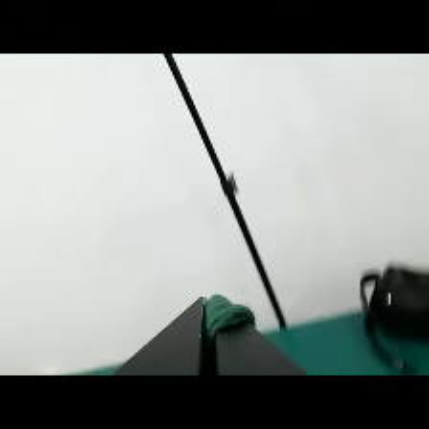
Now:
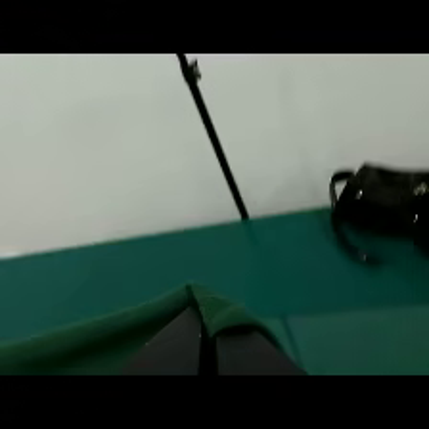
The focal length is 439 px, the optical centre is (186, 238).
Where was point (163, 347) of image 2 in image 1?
on the gripper
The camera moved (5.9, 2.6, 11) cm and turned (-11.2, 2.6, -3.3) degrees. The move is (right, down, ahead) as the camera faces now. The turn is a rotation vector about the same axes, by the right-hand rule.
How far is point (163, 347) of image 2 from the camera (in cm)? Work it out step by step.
Same point in image 1: it moves with the camera, so can't triangulate
Depth ≈ 14.5 cm
